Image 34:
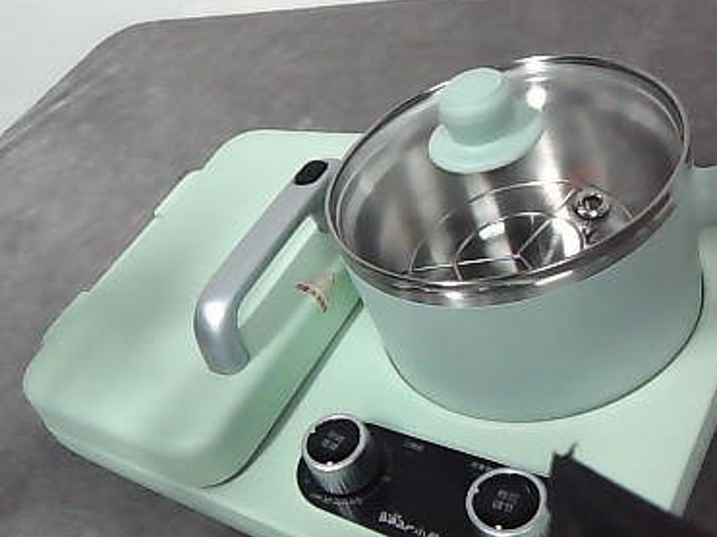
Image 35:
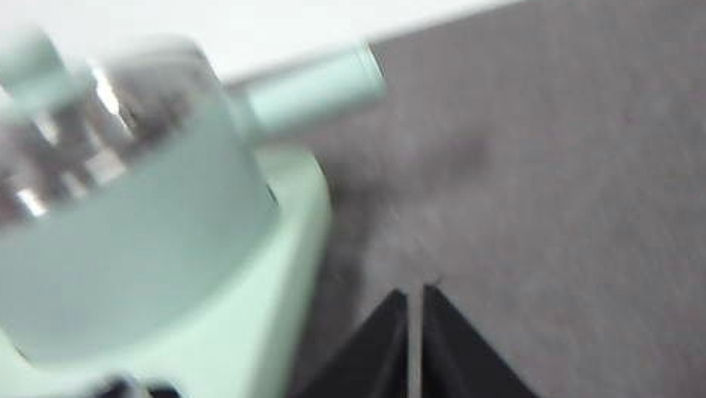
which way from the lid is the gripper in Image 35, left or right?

right

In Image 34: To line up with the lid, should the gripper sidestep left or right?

right

